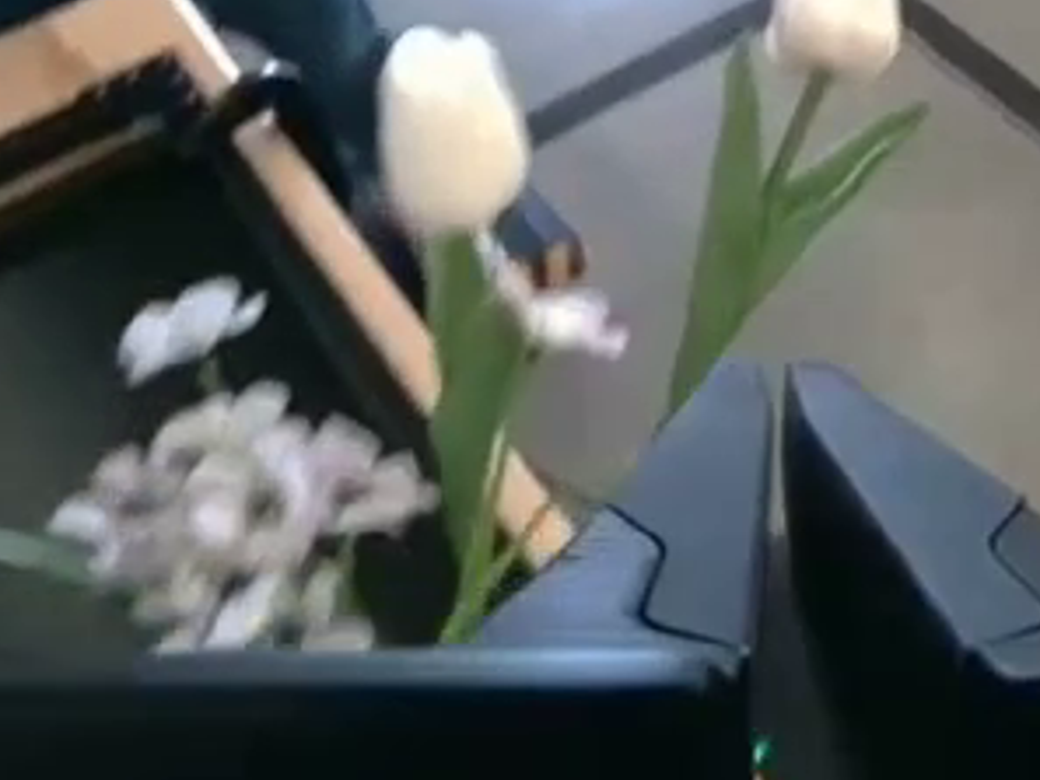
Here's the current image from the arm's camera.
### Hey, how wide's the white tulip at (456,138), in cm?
Around 3.1 centimetres.

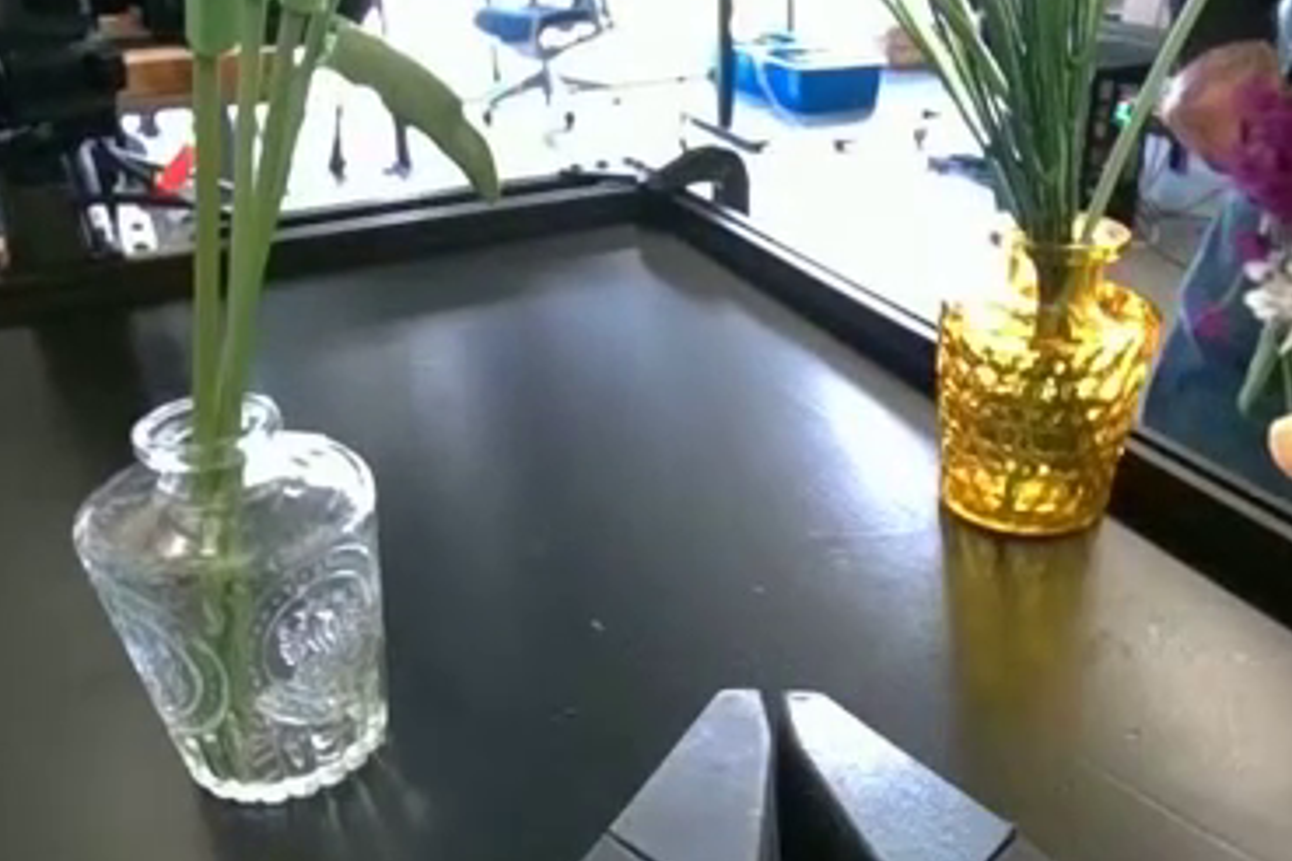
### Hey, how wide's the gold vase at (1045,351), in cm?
Around 6.7 centimetres.

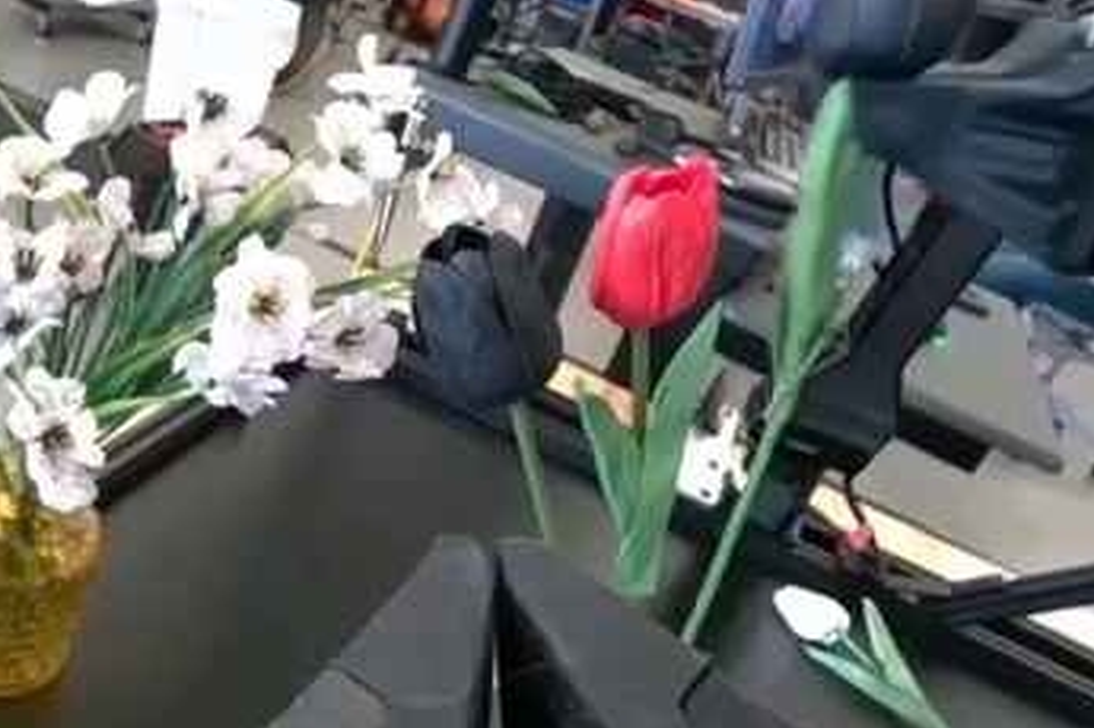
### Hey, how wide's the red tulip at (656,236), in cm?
Around 3.1 centimetres.

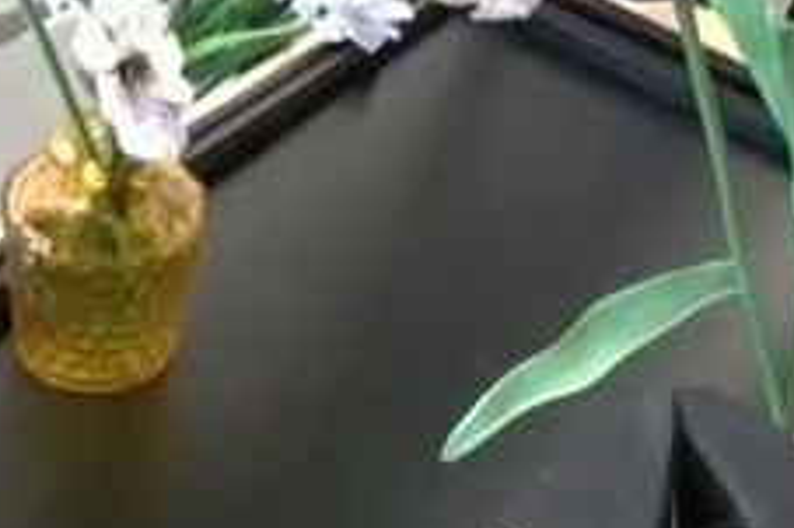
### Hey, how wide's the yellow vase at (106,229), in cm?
Around 6.6 centimetres.

